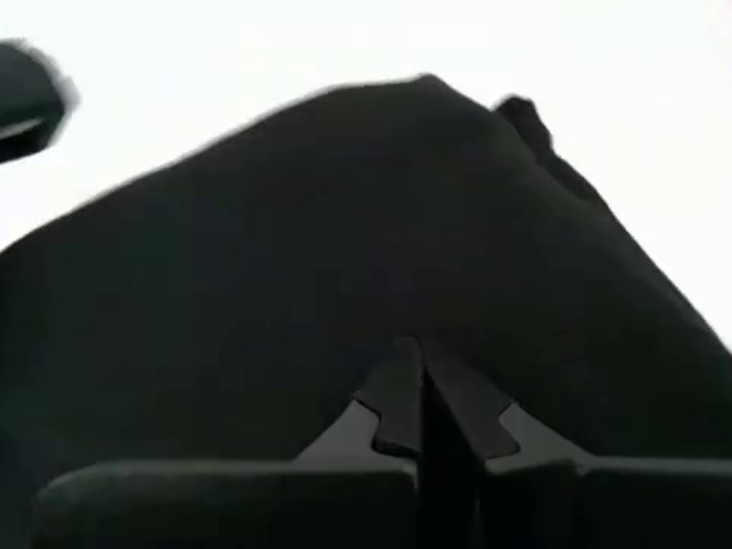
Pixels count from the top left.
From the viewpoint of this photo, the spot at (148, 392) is 15 centimetres away.
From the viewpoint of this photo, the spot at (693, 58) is 19 centimetres away.
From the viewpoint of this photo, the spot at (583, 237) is 15 centimetres away.
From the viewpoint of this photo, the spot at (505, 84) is 21 centimetres away.
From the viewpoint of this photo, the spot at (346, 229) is 16 centimetres away.
